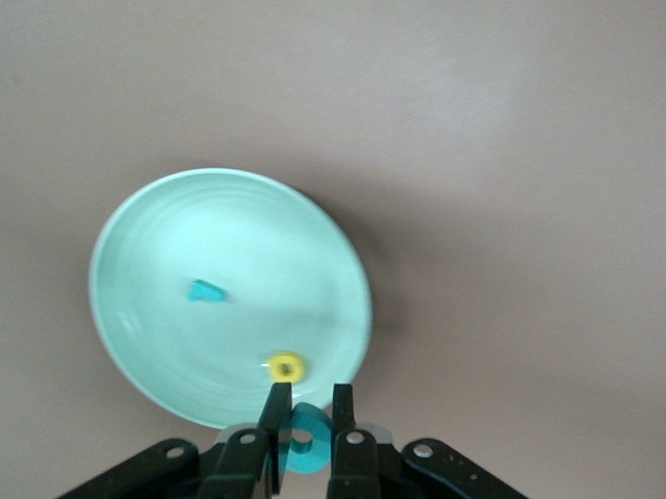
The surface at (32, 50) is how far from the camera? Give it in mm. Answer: 270 mm
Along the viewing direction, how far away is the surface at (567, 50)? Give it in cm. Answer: 24.2 cm
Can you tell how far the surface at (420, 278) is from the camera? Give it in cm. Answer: 29.1 cm
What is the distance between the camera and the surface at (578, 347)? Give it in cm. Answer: 29.6 cm
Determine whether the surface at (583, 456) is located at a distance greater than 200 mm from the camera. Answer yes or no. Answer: yes
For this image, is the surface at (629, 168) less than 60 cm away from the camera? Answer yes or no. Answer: yes
